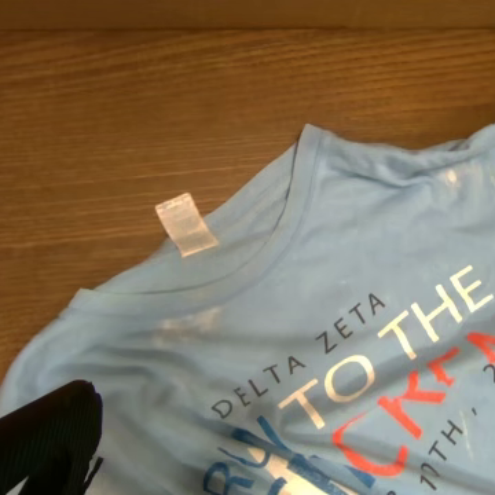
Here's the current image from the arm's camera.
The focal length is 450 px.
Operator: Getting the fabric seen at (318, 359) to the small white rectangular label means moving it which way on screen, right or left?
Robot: left
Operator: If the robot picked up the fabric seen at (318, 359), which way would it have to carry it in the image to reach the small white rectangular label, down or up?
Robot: up
